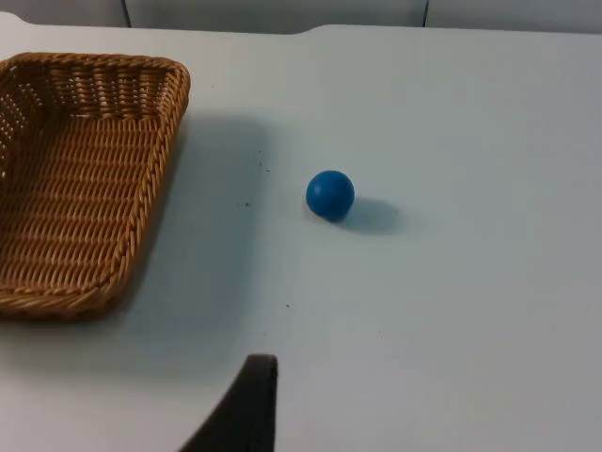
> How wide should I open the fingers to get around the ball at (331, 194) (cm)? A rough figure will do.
4
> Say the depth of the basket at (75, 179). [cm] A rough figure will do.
55
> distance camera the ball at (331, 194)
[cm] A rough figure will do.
50
